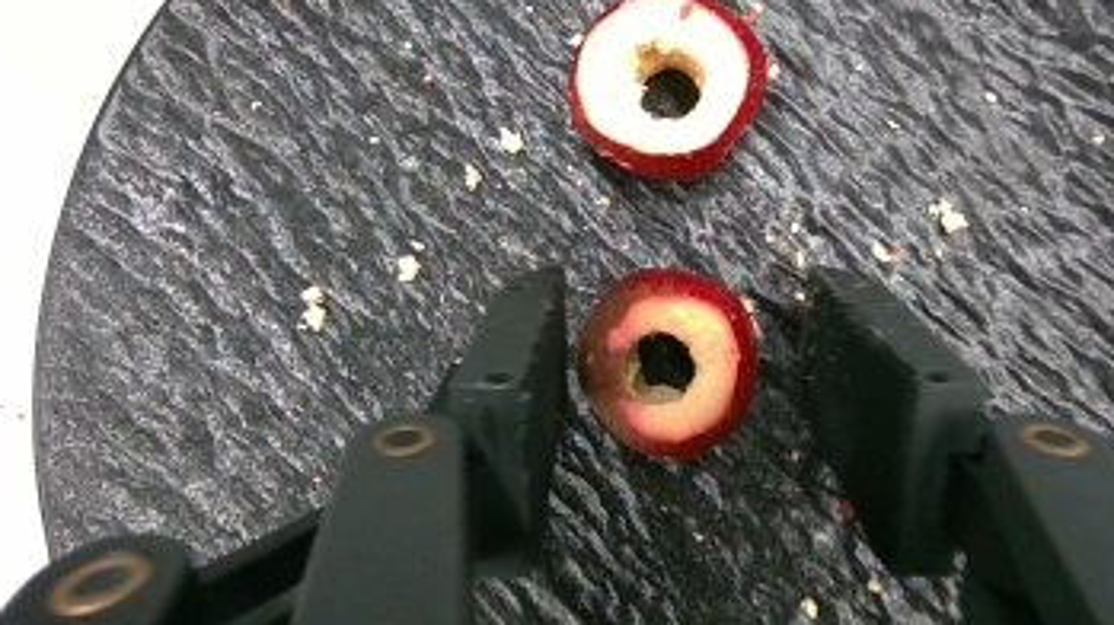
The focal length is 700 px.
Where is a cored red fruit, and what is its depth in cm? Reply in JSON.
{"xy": [668, 349], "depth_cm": 10.8}
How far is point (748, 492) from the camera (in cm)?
11.7
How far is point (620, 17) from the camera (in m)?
0.10
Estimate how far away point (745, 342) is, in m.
0.10
